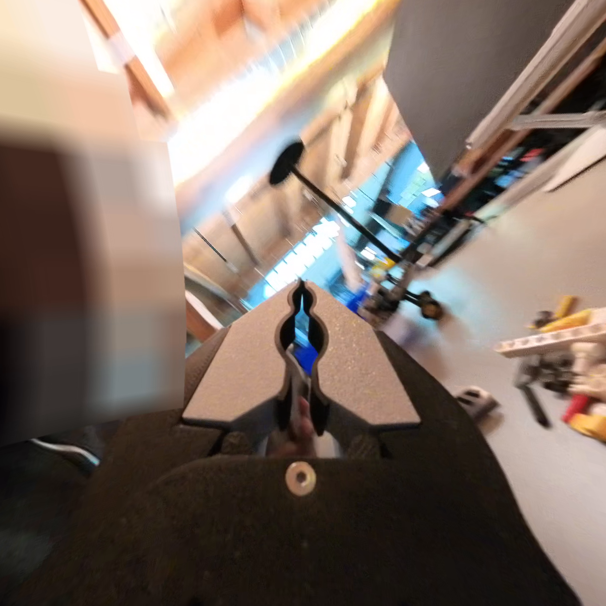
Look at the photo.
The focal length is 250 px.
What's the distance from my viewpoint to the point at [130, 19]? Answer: Approximately 158 cm.
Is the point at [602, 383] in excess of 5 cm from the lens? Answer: Yes.
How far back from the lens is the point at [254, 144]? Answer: Approximately 262 cm.
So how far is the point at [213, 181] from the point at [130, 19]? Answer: Approximately 113 cm.
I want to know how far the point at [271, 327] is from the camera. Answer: Approximately 10 cm.
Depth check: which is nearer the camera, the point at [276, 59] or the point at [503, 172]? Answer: The point at [503, 172].
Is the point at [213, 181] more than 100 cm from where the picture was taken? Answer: Yes.
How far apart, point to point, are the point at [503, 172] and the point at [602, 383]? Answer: Approximately 227 cm.
